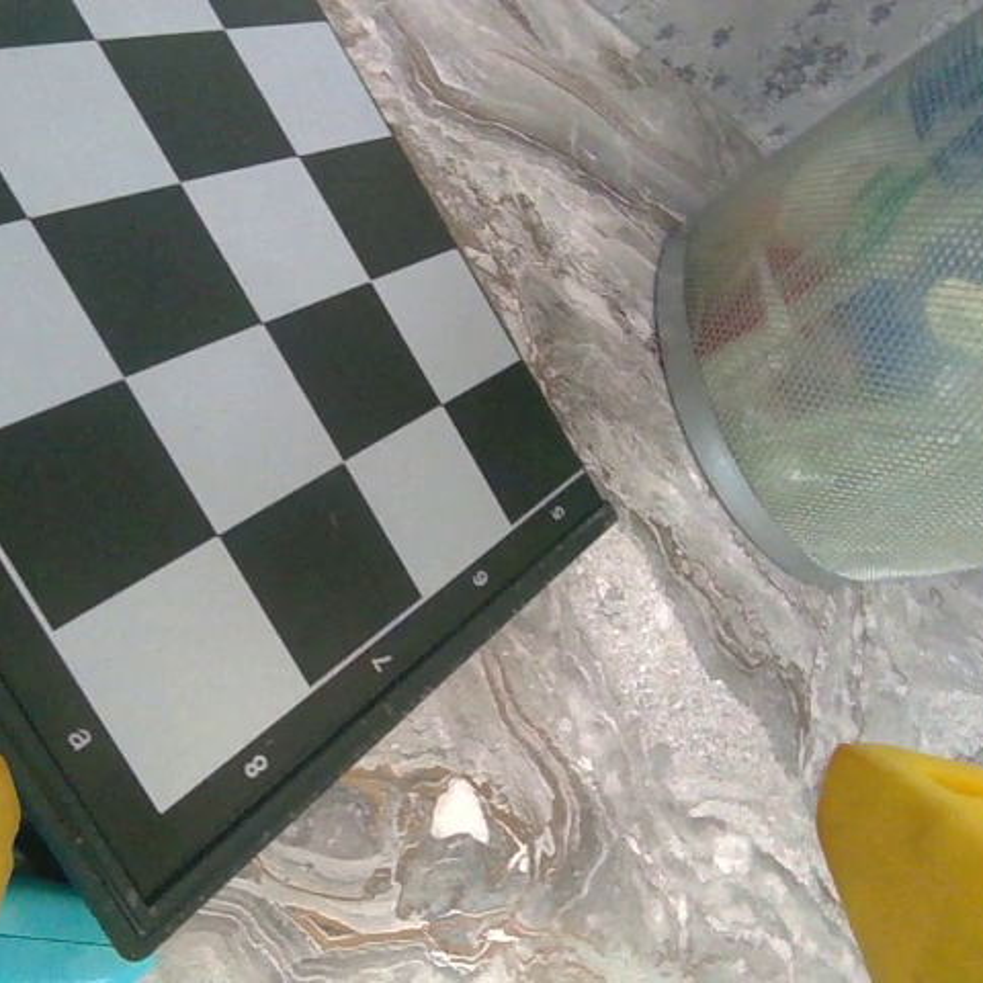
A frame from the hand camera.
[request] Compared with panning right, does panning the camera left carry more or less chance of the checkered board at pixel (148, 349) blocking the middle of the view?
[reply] more
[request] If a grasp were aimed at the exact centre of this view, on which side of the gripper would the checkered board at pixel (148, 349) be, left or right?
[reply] left
